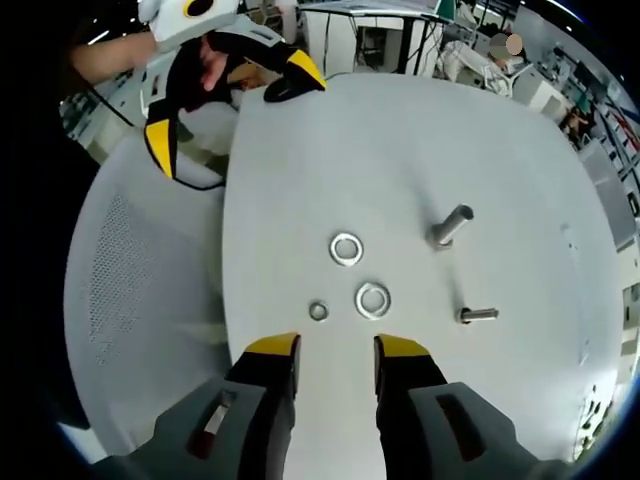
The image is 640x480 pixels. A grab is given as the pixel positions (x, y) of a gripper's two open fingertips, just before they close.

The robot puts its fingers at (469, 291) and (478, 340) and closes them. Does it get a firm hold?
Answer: Yes

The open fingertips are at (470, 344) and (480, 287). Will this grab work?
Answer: Yes

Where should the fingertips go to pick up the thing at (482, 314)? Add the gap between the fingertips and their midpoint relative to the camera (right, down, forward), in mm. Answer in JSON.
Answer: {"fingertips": [[476, 301], [477, 329]], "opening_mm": 28, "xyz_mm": [142, 69, 158]}

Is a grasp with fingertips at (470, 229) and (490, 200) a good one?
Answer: No

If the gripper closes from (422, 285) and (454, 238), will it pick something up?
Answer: No

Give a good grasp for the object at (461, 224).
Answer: [[428, 230], [472, 225]]

